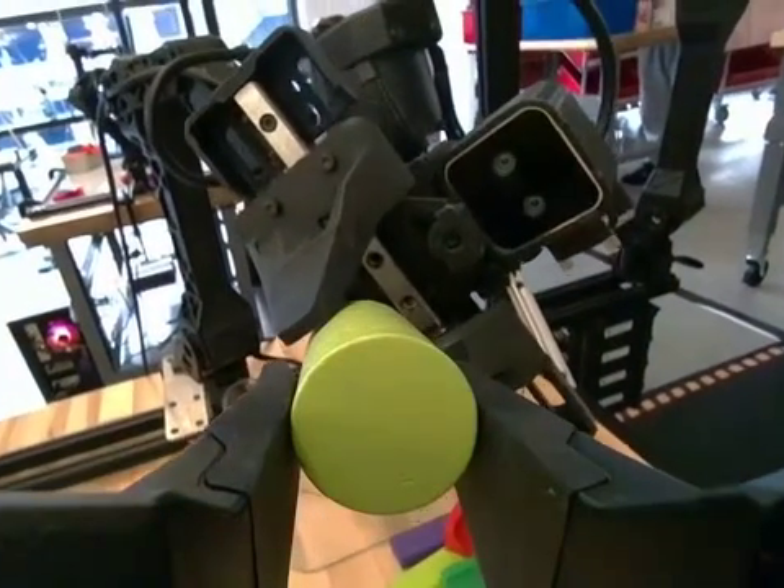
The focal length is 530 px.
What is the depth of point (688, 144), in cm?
64.6
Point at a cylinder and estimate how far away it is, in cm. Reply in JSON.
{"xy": [381, 407], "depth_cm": 8.2}
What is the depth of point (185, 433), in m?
0.618
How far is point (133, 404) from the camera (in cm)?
72.2
